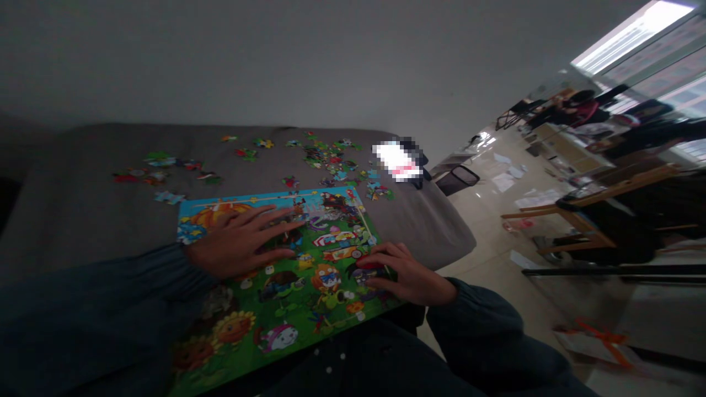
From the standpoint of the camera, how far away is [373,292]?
27.7 centimetres

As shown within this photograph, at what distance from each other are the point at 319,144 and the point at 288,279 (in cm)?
38.9

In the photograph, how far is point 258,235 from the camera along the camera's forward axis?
0.775 ft

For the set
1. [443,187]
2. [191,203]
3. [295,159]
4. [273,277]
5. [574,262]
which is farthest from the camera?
[574,262]

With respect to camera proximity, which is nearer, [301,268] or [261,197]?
[301,268]

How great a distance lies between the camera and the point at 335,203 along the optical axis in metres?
0.363

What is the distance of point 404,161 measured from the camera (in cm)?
50.6

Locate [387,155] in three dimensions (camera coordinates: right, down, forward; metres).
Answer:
(0.082, -0.165, 0.499)

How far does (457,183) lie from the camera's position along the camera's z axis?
4.313 feet

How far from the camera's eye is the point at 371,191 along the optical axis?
408 millimetres

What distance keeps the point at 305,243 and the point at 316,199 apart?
115 millimetres

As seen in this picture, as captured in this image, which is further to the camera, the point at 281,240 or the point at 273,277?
the point at 281,240

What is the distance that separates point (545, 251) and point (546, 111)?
4.382 m

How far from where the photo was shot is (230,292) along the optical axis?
233 mm

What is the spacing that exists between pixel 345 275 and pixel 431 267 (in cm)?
17.0

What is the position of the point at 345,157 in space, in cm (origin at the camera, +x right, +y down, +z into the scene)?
(-3.2, -14.2, 44.7)

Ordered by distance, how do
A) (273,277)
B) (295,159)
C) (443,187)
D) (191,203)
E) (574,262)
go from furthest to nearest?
(574,262), (443,187), (295,159), (191,203), (273,277)

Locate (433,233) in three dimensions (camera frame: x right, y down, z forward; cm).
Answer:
(16.5, 9.9, 38.6)

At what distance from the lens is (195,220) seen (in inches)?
10.69

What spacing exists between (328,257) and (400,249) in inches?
4.86

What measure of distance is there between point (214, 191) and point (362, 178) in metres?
0.287

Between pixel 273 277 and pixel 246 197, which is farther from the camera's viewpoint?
pixel 246 197

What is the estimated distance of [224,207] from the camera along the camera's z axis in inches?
11.55
